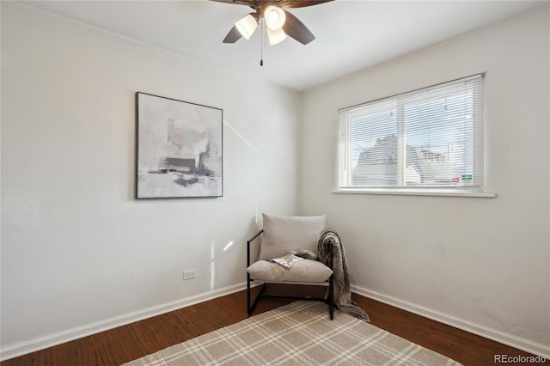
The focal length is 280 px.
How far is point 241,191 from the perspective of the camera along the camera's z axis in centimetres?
328

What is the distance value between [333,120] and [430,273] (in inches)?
78.7

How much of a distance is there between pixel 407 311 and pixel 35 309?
3.17 meters

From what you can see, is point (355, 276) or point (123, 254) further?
point (355, 276)

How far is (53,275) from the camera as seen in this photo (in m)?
2.12

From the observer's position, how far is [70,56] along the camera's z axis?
220 centimetres

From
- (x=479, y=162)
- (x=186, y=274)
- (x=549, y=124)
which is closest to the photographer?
(x=549, y=124)

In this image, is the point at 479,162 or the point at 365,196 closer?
the point at 479,162

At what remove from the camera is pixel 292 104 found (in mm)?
3816

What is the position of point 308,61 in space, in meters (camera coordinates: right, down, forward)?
(0.35, -1.28, 2.89)

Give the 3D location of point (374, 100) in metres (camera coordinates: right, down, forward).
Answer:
(1.10, -0.91, 3.04)

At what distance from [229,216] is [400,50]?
2457mm

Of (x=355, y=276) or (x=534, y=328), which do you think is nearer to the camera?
(x=534, y=328)

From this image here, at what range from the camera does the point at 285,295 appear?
304 centimetres

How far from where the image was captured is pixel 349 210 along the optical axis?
10.7 feet

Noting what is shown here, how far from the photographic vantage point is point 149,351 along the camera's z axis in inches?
79.7

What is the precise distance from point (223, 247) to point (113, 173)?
136cm

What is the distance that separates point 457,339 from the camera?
7.16 feet

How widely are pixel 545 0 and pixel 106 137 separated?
3.49 meters

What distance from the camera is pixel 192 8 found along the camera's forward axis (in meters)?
2.03

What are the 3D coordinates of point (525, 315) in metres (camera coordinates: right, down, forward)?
(1.88, 0.99, 2.06)

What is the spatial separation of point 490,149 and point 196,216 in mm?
2735

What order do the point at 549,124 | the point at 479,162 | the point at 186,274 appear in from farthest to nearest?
1. the point at 186,274
2. the point at 479,162
3. the point at 549,124
